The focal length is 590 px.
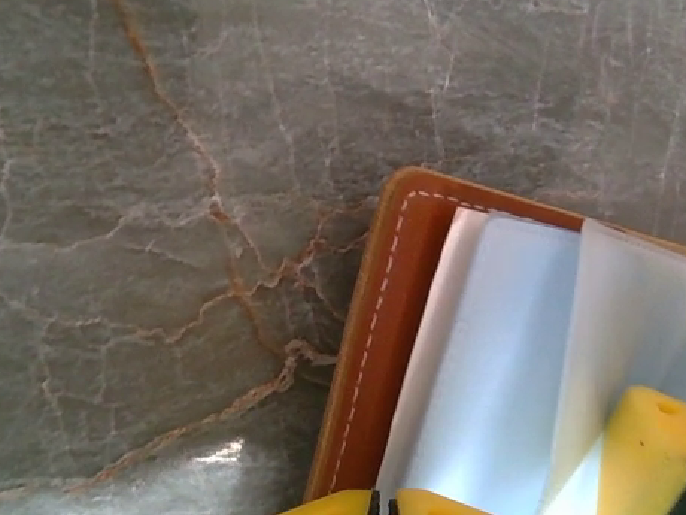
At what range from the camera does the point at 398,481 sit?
0.346ft

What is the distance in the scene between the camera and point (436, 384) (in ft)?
0.337

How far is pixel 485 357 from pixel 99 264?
0.216ft

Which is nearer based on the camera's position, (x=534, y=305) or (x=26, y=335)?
(x=26, y=335)

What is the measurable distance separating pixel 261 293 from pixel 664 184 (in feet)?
0.295

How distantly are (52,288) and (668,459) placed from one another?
0.325 feet

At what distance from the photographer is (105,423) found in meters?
0.092

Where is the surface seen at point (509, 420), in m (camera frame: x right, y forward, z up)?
(0.032, 0.111, -0.032)

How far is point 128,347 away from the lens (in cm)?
9.0

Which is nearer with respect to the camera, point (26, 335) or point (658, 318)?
point (26, 335)

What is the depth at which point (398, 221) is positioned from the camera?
0.311ft

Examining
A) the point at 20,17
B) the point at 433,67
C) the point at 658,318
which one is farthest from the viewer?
the point at 658,318

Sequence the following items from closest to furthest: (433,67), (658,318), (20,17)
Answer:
(20,17) < (433,67) < (658,318)

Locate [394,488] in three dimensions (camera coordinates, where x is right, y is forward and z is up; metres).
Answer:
(0.010, 0.106, -0.043)

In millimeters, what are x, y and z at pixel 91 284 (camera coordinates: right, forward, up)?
(-36, 86, -4)

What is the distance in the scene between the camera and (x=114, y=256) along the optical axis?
8.6cm

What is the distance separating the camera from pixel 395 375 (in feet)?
0.330

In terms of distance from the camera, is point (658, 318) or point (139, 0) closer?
point (139, 0)

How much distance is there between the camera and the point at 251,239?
0.304 ft

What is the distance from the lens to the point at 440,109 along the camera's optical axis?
0.325 ft

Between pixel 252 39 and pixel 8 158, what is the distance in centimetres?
3.6

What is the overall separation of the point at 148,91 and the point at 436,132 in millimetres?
46

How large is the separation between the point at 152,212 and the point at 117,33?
0.077ft
